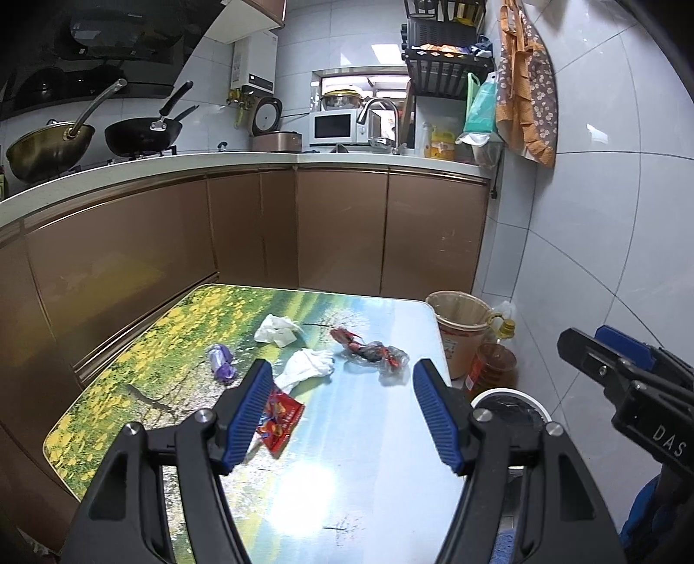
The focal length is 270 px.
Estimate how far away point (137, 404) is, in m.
0.283
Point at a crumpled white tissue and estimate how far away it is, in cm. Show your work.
Location: (277, 329)
Endpoints: (275, 345), (283, 317)
Span in pixels = √((283 − 275)² + (345 − 317)²) = 29 px
Actual span ≈ 4.9 cm
Distance = focal length × actual span / span in pixels = 270 × 4.9 / 29 = 45.6 cm
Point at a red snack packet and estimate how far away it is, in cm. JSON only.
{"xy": [279, 418], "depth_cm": 28.8}
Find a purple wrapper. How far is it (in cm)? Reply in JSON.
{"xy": [221, 364], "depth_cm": 35.5}
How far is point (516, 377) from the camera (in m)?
0.776
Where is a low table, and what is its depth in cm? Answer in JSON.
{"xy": [329, 490], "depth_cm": 22.0}
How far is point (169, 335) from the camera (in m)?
0.442
